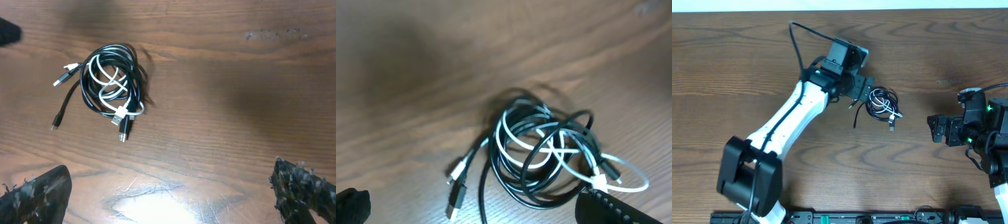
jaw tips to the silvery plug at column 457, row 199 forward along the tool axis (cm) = 8.7
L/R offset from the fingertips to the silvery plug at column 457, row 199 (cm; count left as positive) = 1.5
